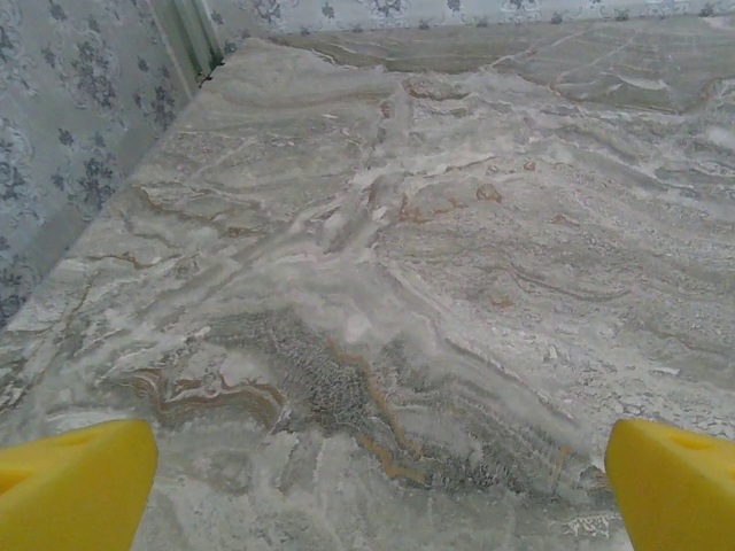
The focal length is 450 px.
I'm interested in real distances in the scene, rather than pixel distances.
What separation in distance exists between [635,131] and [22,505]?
1.043 ft

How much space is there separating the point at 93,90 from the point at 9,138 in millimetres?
86

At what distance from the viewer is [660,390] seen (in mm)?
167

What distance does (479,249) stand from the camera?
22.4 cm

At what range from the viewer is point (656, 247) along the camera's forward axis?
0.694 feet

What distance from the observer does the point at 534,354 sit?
0.184 metres

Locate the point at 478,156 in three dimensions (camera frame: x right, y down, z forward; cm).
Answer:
(6.4, -7.2, 27.2)

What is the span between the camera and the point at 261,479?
0.538 feet

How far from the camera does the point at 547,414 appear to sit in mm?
167

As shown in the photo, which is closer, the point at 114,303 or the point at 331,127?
the point at 114,303

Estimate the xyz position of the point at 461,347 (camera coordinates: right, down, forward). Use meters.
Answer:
(0.037, 0.030, 0.190)

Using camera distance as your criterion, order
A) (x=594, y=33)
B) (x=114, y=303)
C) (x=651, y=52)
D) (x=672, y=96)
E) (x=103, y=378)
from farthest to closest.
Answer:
(x=594, y=33)
(x=651, y=52)
(x=672, y=96)
(x=114, y=303)
(x=103, y=378)

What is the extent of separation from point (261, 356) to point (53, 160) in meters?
0.250

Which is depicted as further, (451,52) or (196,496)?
(451,52)

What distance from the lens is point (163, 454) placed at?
174mm

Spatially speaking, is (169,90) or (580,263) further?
(169,90)

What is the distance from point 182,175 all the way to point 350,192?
0.120 m

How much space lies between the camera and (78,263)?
0.254 meters

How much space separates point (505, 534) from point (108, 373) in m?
0.177

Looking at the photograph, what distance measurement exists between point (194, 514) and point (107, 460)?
9.5 cm

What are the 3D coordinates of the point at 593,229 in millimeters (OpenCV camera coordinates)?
(110, -24, 224)

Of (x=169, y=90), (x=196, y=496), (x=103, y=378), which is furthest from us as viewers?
(x=169, y=90)

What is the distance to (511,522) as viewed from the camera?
14.6 cm
